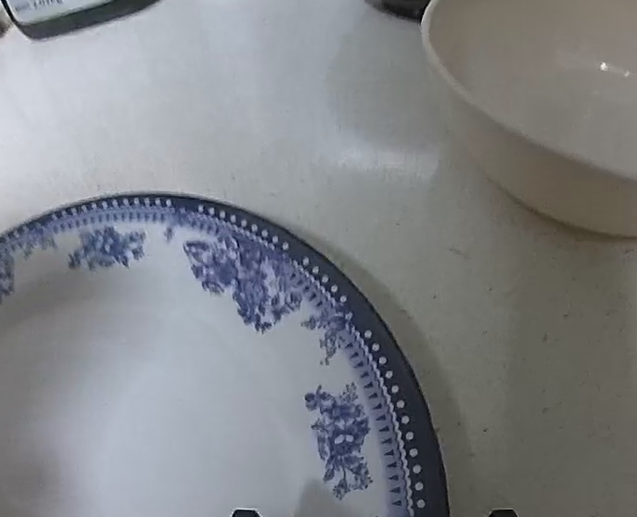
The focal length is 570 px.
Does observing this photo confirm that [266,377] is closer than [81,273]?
Yes

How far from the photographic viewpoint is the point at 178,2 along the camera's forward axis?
319 millimetres

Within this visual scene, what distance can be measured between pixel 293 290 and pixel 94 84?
7.46 inches

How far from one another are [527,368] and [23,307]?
0.558ft

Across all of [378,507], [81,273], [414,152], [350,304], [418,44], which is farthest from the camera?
[418,44]

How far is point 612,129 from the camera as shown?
0.703 ft

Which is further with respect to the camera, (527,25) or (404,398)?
(527,25)

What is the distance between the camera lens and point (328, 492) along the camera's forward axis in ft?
0.443

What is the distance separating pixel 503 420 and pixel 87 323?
0.457ft

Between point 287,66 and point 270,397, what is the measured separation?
0.535 feet

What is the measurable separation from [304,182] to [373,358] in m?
0.086

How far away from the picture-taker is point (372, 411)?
0.458 feet

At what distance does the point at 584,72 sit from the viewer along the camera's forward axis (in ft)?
0.706

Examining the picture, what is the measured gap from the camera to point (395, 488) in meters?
0.127

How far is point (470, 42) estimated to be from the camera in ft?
0.651

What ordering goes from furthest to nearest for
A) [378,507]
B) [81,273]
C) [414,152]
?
[414,152]
[81,273]
[378,507]

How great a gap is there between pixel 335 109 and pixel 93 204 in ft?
0.340

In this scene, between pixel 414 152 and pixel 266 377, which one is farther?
pixel 414 152

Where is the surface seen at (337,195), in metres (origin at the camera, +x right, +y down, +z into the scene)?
(0.006, -0.023, 0.205)

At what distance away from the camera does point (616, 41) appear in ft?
0.667

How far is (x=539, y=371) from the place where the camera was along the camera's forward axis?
15.7 centimetres

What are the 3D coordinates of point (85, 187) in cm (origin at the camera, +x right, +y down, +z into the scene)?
(-9.8, -3.3, 22.9)

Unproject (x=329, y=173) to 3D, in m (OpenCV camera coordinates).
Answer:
(0.004, -0.032, 0.212)
